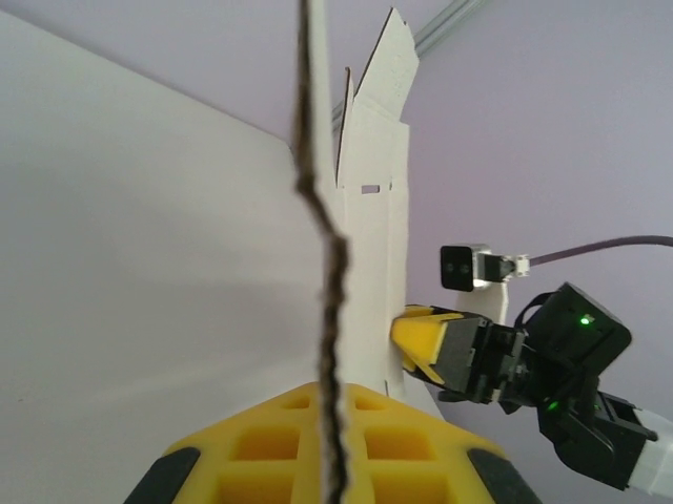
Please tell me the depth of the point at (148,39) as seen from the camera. 23.5 inches
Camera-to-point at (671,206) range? 24.0 inches
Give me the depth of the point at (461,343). 11.8 inches
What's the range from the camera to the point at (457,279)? 13.4 inches
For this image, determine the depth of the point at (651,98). 24.7 inches
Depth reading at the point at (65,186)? 15.0 inches
